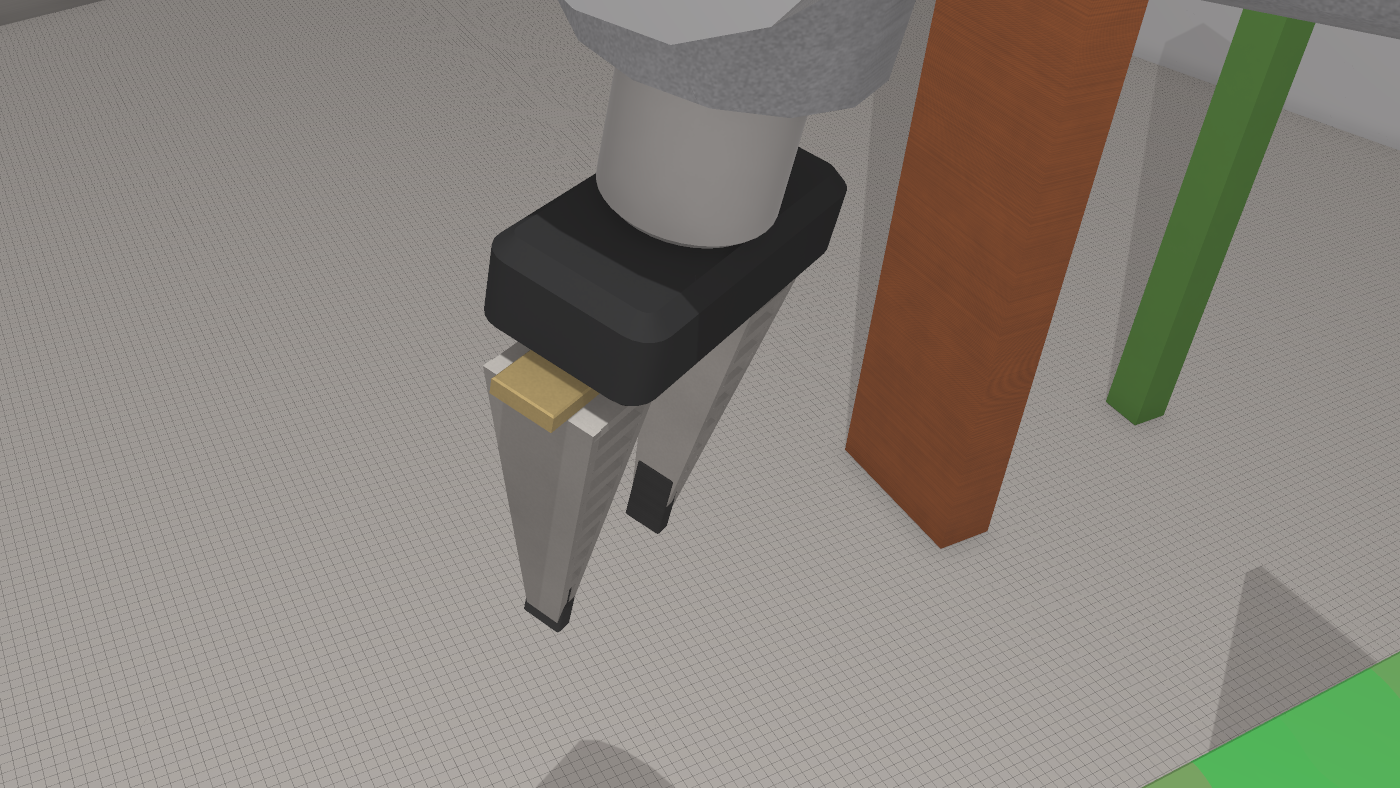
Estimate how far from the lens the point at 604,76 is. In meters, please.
3.224 m
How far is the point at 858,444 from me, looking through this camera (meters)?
2.122 m
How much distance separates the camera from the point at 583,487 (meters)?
0.346 m
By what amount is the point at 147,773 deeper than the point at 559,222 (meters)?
1.248 m
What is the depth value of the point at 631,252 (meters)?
0.321 m
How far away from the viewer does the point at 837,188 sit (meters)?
0.366 m
